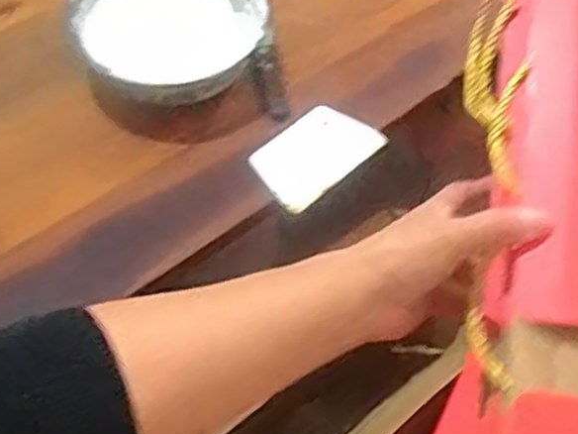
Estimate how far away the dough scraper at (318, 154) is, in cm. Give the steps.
Edge pixels: (277, 203), (376, 128)
Real size: about 14.6 cm
Apparent size = sqrt((376 - 277)^2 + (203 - 128)^2) = 124 px
Focal length: about 760 px
Depth = focal length * real size / apparent size = 760 * 14.6 / 124 = 89.5 cm
